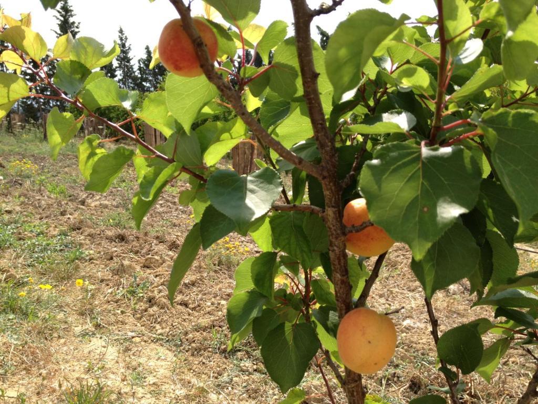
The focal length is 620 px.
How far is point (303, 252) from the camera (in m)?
0.556
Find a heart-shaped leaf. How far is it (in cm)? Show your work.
Location: (244, 194)
Opposite edges: (208, 196), (280, 190)
Size in the image = √((280 − 208)² + (196 − 190)²) = 72 px
True size ≈ 5.4 cm
Distance from the camera = focal length × true size / size in the image = 620 × 5.4 / 72 = 46.5 cm
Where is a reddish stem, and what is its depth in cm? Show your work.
Location: (463, 138)
Opposite edges: (442, 146), (480, 132)
Size in the image = √((480 − 442)² + (146 − 132)²) = 40 px
True size ≈ 2.9 cm
Distance from the camera = focal length × true size / size in the image = 620 × 2.9 / 40 = 45.0 cm
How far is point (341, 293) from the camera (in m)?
0.556
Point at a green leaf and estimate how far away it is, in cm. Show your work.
Location: (419, 191)
Opposite edges: (367, 201), (480, 178)
Size in the image = √((480 − 367)² + (201 − 178)²) = 115 px
True size ≈ 7.4 cm
Distance from the camera = focal length × true size / size in the image = 620 × 7.4 / 115 = 39.9 cm
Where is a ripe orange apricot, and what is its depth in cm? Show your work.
Location: (365, 340)
Opposite edges: (364, 307), (366, 374)
Size in the image = √((366 − 364)² + (374 − 307)²) = 67 px
True size ≈ 5.7 cm
Distance from the camera = focal length × true size / size in the image = 620 × 5.7 / 67 = 52.7 cm
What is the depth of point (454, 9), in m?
0.414
